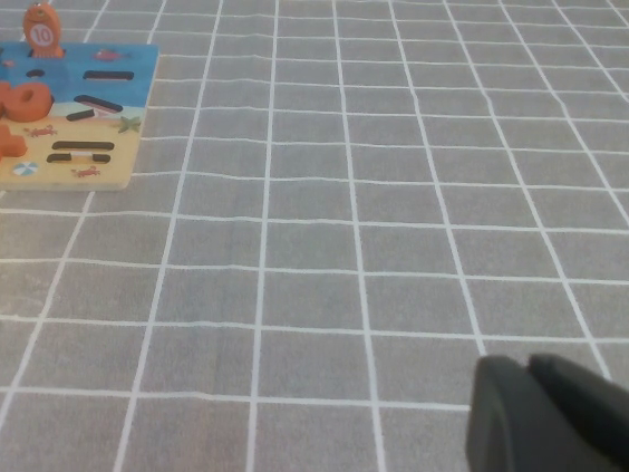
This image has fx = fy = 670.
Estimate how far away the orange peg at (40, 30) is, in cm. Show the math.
Actual span ≈ 2.5 cm
Edge pixels: (25, 32), (60, 28)
Apparent span = √((60 - 25)² + (32 - 28)²) = 35 px
Distance = focal length · actual span / apparent span = 670 · 2.5 / 35 = 47.9 cm
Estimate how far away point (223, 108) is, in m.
0.442
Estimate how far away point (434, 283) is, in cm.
31.9
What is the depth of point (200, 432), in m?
0.257
